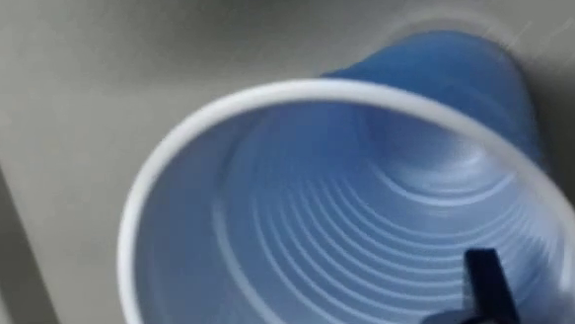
Point 221,280 and the blue cup at pixel 340,239 sit about five centimetres from each other.
Point 129,98 and the tray at pixel 77,119 sit about two centimetres from each other.
Point 62,304 and point 113,110 sit about ten centimetres from each other.
Point 289,311 and point 12,287 sit about sixteen centimetres from each other.
The tray at pixel 77,119 and point 221,280 differ in depth, and the closer of them is point 221,280.
The camera sees the blue cup at pixel 340,239 at a depth of twenty-one centimetres.
By my estimate, point 237,2 is twenty-four centimetres from the camera.
